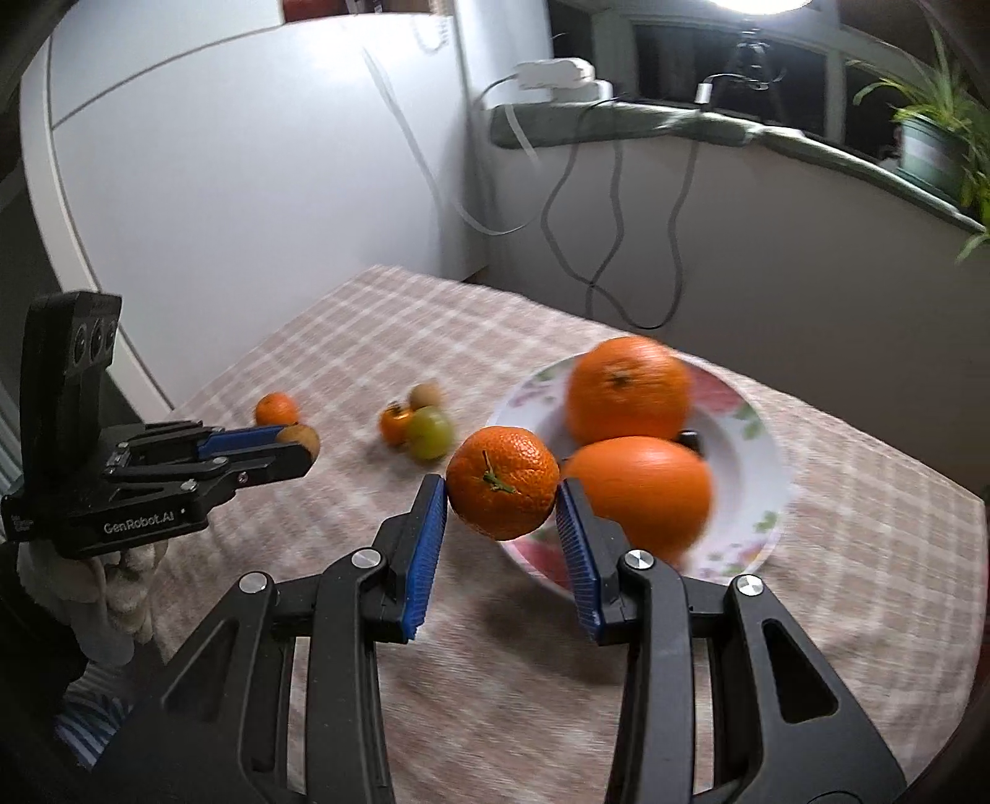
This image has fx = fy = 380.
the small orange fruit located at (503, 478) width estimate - 0.035 meters.
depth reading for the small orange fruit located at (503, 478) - 0.110 meters.
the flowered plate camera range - 0.158 meters.
